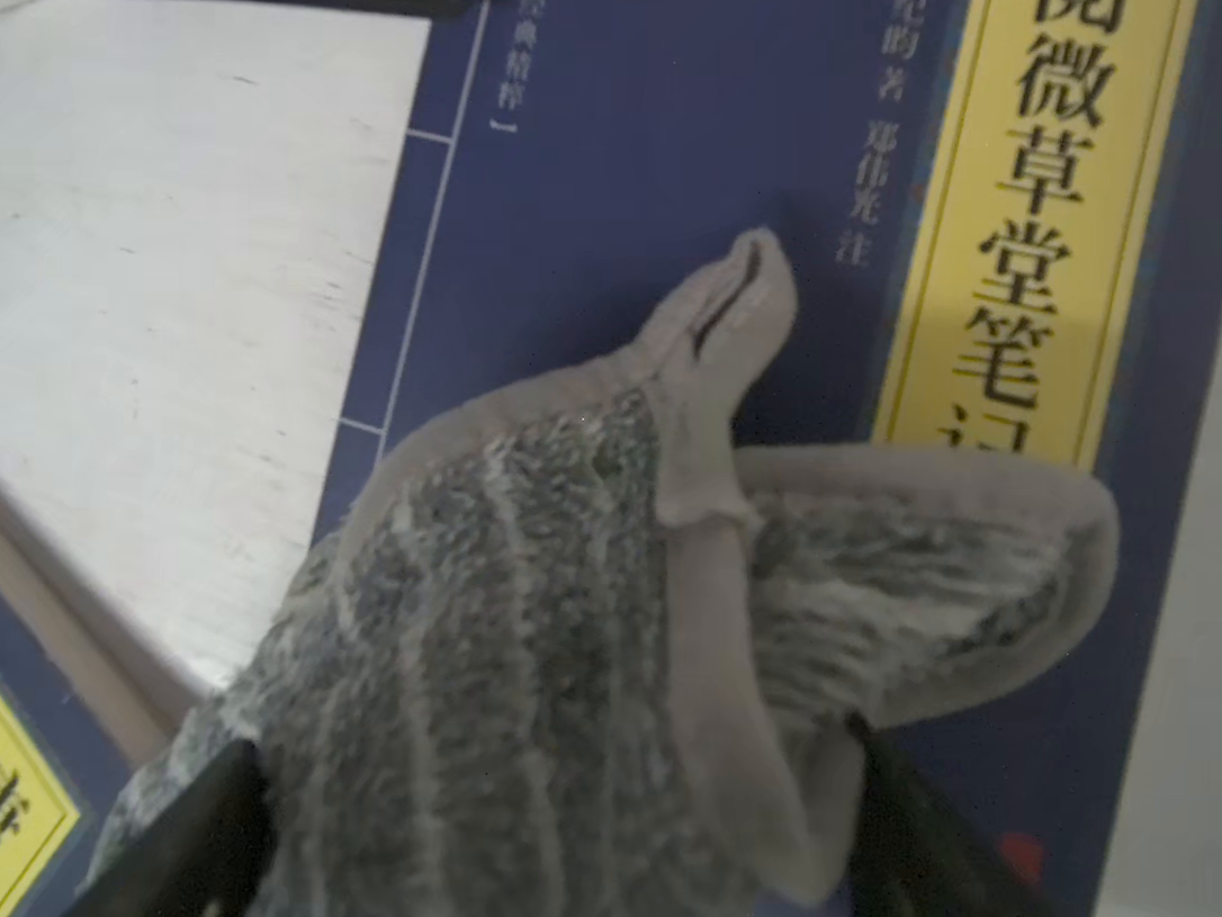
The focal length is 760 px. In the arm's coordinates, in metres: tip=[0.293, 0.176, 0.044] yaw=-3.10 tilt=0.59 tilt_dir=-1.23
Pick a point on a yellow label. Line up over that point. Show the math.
Yellow label: at (1038, 201)
Where the gripper would land: (538, 784)
Error right in the image: about 0.072 m
Error up in the image: about 0.076 m
Image right, in the arm's axes = (cos(yaw), sin(yaw)) = (cos(-3.10), sin(-3.10)) = (-0.999, -0.042)
Image up, in the arm's axes = (-sin(yaw), cos(yaw)) = (0.042, -0.999)
Move = error right * image right + error up * image up = 0.072 * (-0.999, -0.042) + 0.076 * (0.042, -0.999) = (-0.069, -0.079) m
Goal = tip + move = (0.293, 0.176) + (-0.069, -0.079) = (0.224, 0.097) m
Length of the move = sqrt((-0.069)^2 + (-0.079)^2) = 0.105 m
Lined up before the move (within 0.02 m)? 0.105 >= 0.02, so no
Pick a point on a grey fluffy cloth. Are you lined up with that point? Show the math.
Grey fluffy cloth: at (587, 632)
Where the gripper would land: (538, 784)
Error right in the image: about 0.007 m
Error up in the image: about 0.021 m
Image right, in the arm's axes = (cos(yaw), sin(yaw)) = (cos(-3.10), sin(-3.10)) = (-0.999, -0.042)
Image up, in the arm's axes = (-sin(yaw), cos(yaw)) = (0.042, -0.999)
Move = error right * image right + error up * image up = 0.007 * (-0.999, -0.042) + 0.021 * (0.042, -0.999) = (-0.006, -0.021) m
Goal = tip + move = (0.293, 0.176) + (-0.006, -0.021) = (0.287, 0.155) m
Length of the move = sqrt((-0.006)^2 + (-0.021)^2) = 0.022 m
Lined up (within 0.02 m)? 0.022 >= 0.02, so no
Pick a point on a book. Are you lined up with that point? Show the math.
Book: at (872, 14)
Where the gripper would land: (538, 784)
Error right in the image: about 0.048 m
Error up in the image: about 0.106 m
Image right, in the arm's axes = (cos(yaw), sin(yaw)) = (cos(-3.10), sin(-3.10)) = (-0.999, -0.042)
Image up, in the arm's axes = (-sin(yaw), cos(yaw)) = (0.042, -0.999)
Move = error right * image right + error up * image up = 0.048 * (-0.999, -0.042) + 0.106 * (0.042, -0.999) = (-0.044, -0.108) m
Goal = tip + move = (0.293, 0.176) + (-0.044, -0.108) = (0.249, 0.068) m
Length of the move = sqrt((-0.044)^2 + (-0.108)^2) = 0.117 m
Lined up (within 0.02 m)? 0.117 >= 0.02, so no
